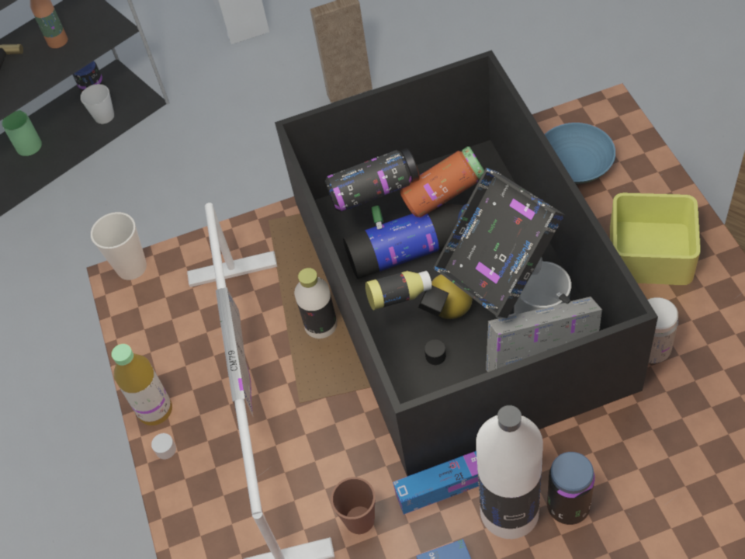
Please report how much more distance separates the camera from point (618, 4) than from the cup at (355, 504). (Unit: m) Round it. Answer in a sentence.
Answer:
Point (618, 4) is farther by 1.8 m.
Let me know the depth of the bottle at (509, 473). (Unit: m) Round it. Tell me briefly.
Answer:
Somewhere near 1.4 m.
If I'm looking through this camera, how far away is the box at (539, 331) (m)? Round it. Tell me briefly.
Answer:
1.6 m.
